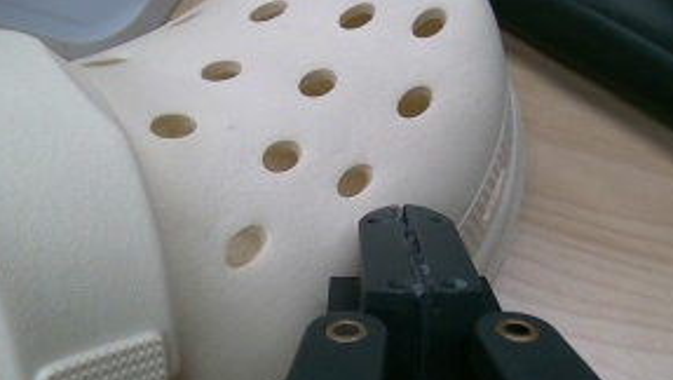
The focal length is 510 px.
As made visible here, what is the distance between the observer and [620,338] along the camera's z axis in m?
0.143

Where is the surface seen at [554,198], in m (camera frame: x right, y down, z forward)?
(0.073, 0.003, 0.166)

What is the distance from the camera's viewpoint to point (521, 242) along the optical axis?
161 mm

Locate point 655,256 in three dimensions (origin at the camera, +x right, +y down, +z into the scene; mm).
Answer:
(100, 21, 153)

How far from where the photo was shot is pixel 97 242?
83 mm

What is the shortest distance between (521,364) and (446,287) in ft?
0.061

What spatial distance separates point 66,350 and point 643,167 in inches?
6.85

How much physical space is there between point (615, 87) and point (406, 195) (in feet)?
0.347

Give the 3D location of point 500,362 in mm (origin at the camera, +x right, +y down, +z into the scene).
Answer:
(21, 22, 64)

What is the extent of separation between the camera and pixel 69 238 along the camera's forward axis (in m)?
0.084

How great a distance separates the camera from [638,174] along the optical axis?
6.55 inches

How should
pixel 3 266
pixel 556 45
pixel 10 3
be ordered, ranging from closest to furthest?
pixel 3 266
pixel 556 45
pixel 10 3

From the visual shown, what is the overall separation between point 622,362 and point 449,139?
0.274ft

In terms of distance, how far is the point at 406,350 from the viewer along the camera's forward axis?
77 millimetres

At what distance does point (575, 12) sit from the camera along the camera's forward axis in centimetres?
17.0

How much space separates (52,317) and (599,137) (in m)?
0.172

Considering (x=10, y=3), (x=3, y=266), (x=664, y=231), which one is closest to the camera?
(x=3, y=266)

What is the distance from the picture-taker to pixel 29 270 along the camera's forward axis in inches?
3.07

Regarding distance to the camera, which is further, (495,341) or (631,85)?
(631,85)

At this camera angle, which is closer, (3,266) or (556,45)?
(3,266)

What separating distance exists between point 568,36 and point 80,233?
164 millimetres

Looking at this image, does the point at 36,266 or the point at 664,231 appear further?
the point at 664,231

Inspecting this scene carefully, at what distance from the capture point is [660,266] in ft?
0.498
